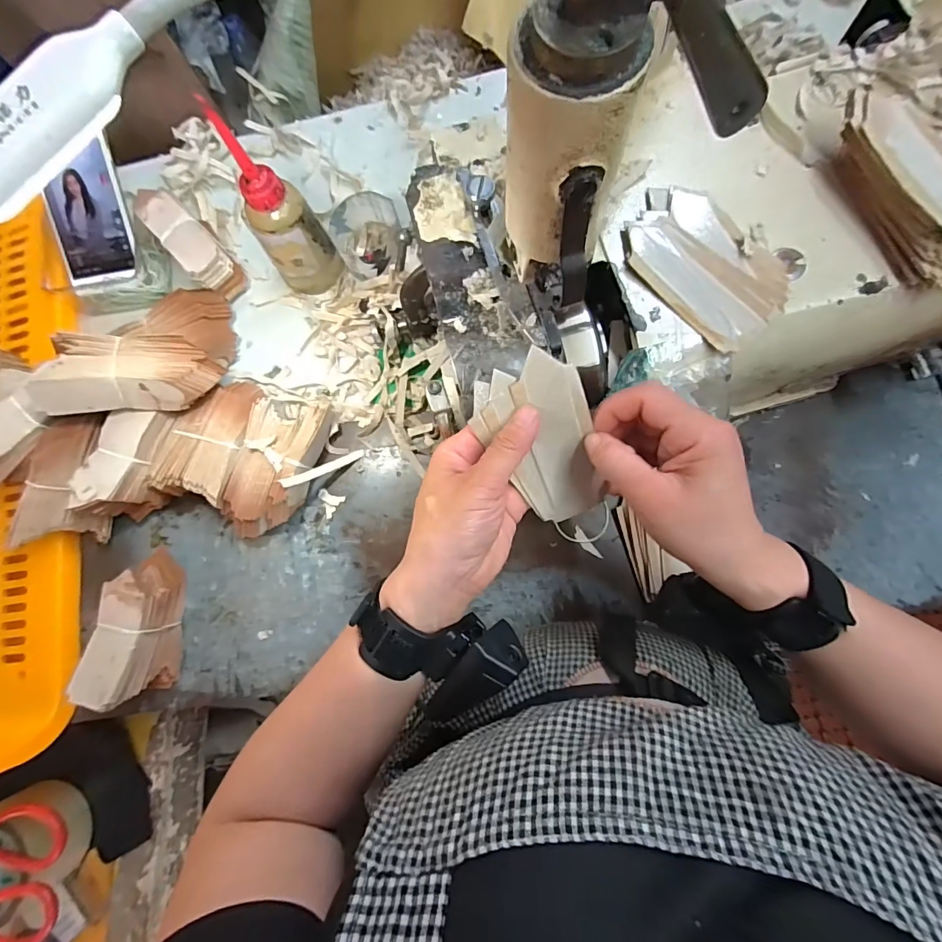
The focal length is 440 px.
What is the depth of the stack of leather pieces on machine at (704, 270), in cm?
29.7
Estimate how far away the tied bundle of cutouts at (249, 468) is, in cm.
42.3
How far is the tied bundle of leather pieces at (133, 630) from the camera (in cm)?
39.7
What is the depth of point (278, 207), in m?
0.364
